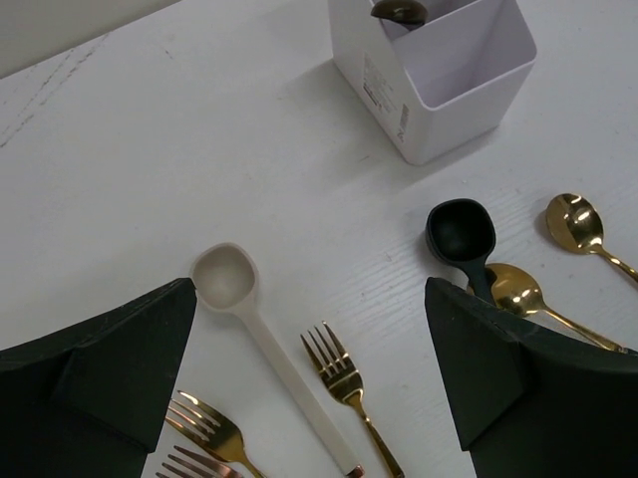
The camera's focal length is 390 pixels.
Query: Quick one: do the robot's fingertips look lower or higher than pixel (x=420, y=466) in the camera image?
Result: Higher.
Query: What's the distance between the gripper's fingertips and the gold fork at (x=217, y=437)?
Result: 16 cm.
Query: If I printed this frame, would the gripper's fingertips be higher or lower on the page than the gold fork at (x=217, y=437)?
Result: Higher.
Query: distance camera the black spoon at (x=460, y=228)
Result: 28 cm.
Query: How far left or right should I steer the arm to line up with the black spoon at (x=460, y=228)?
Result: Right by 10 cm.
